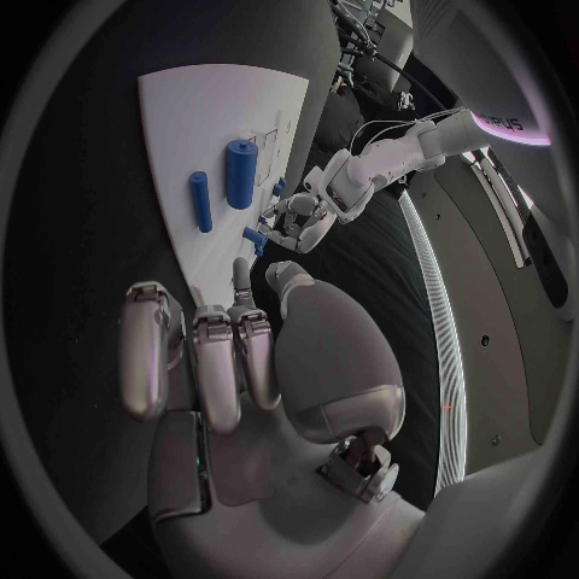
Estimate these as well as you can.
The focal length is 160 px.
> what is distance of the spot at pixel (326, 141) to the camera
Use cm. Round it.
128 centimeters
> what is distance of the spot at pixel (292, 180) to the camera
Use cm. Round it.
58 centimeters
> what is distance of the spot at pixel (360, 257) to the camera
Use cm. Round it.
128 centimeters
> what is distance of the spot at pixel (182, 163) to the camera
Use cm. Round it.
10 centimeters
